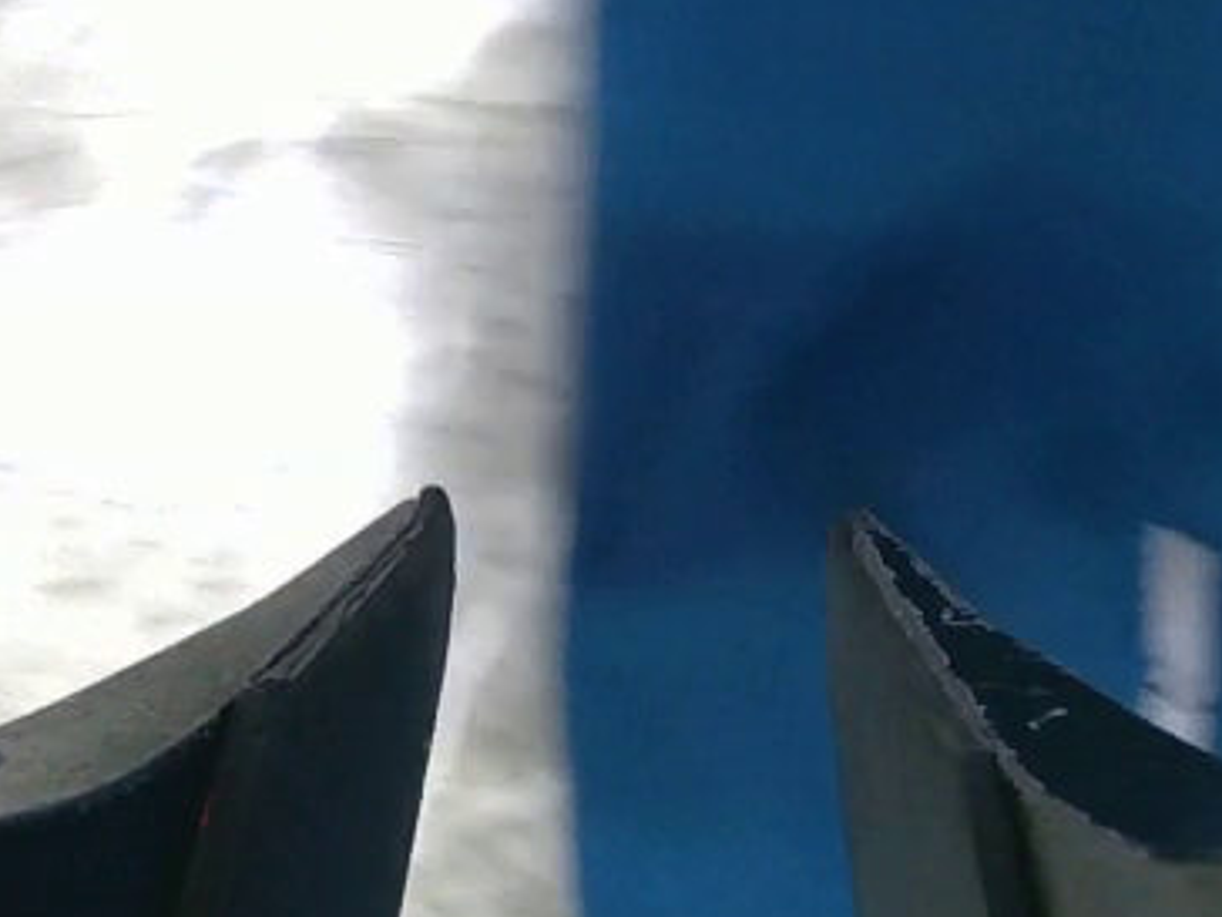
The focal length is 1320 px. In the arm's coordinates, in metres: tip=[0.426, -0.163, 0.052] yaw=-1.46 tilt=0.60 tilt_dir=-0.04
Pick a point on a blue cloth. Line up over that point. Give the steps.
Blue cloth: pixel (1186, 1)
Where the gripper would land: (620, 428)
Error right in the image ≈ 0.070 m
Error up in the image ≈ 0.059 m
Image right, in the arm's axes = (cos(yaw), sin(yaw)) = (cos(-1.46), sin(-1.46)) = (0.111, -0.994)
Image up, in the arm's axes = (-sin(yaw), cos(yaw)) = (0.994, 0.111)
Move = error right × image right + error up × image up = 0.070 × (0.111, -0.994) + 0.059 × (0.994, 0.111) = (0.066, -0.063) m
New position = tip + move = (0.426, -0.163) + (0.066, -0.063) = (0.492, -0.226) m
Distance to move = √(0.066² + (-0.063)²) = 0.091 m
Lined up already (within 0.02 m)? 0.091 ≥ 0.02, so no
